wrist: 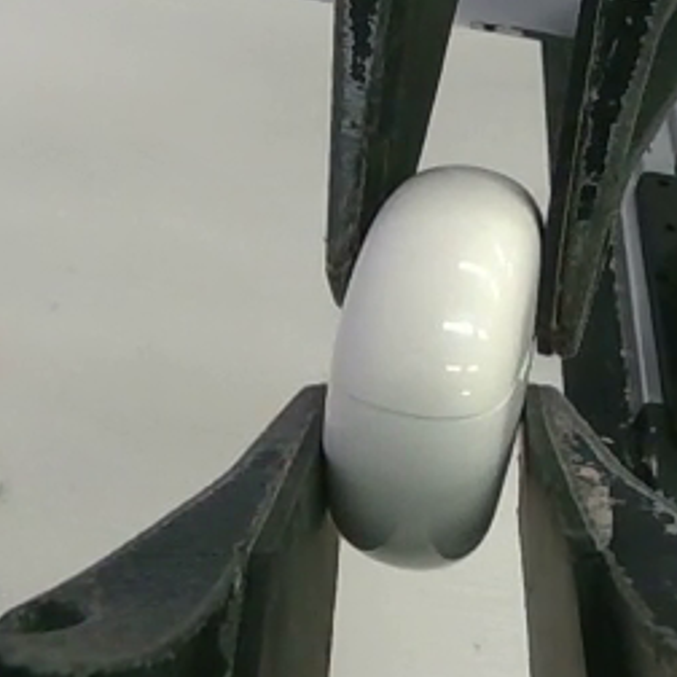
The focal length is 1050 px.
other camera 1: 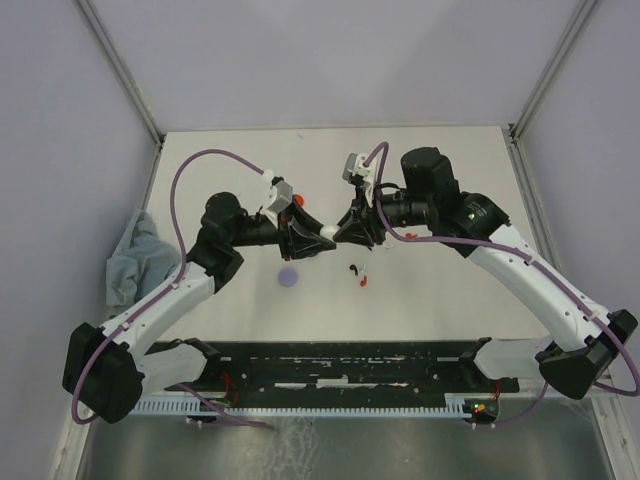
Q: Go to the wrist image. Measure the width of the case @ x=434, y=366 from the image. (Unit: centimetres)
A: 2.1 centimeters.
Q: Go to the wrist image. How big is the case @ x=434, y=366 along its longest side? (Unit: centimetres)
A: 4.6 centimeters.
